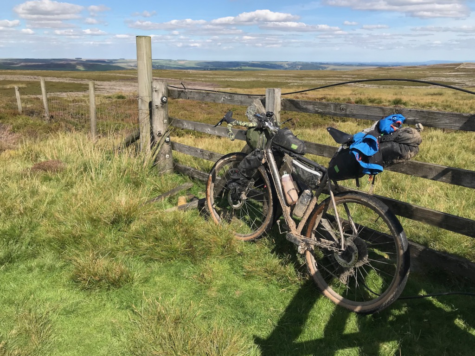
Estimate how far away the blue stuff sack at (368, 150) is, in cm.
284.0
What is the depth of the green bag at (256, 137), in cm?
392.2
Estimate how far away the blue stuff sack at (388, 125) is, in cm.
290.0
